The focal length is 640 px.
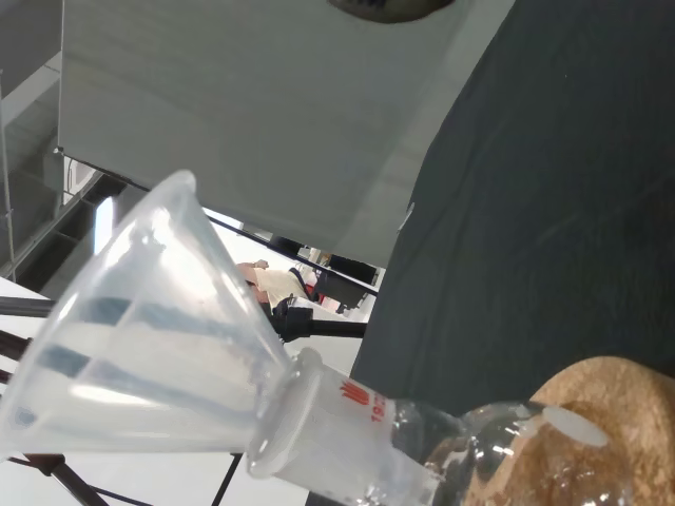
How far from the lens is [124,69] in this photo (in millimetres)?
1834

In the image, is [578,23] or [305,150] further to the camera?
[305,150]

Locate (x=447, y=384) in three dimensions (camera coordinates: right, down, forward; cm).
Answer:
(5.6, 6.9, 33.9)

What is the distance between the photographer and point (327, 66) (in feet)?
5.595

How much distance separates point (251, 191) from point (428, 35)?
0.767 meters

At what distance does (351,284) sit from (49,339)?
15.381ft

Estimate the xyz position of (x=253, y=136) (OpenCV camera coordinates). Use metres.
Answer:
(-0.256, -0.349, 1.908)

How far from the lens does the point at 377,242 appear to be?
6.987 ft

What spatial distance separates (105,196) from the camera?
209.56 inches

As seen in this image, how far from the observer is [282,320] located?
72.6cm

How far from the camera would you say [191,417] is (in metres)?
0.114

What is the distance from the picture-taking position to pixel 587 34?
0.382 m

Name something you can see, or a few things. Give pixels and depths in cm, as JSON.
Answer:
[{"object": "funnel", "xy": [137, 349], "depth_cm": 10.7}]

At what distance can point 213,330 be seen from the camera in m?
0.115

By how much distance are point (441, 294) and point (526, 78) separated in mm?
182

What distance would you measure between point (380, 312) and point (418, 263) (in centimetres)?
10.5

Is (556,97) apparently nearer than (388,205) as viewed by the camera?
Yes

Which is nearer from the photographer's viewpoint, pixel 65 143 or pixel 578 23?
pixel 578 23
